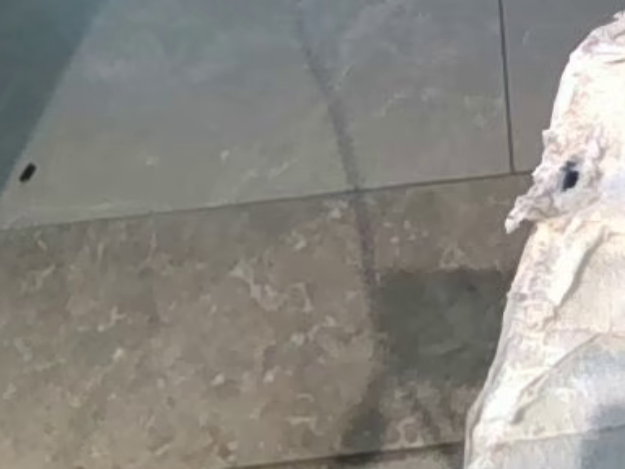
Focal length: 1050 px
Could you check which is nearer to the camera, the point at x=388, y=416 or the point at x=223, y=73? Answer: The point at x=388, y=416.
Could you check which is nearer to the camera, the point at x=413, y=49 or the point at x=44, y=463? Answer: The point at x=44, y=463.
Let me know the depth of the point at x=387, y=185. Answer: Close to 950 millimetres.
Please estimate how far the point at x=359, y=224 lies from the point at x=388, y=416. Answer: Straight line: 181 millimetres.
I need to know if the point at x=15, y=430 is closer than 1200 millimetres to the camera. Answer: Yes.
Give me the depth of the point at x=359, y=224. Answer: That's 934 millimetres.
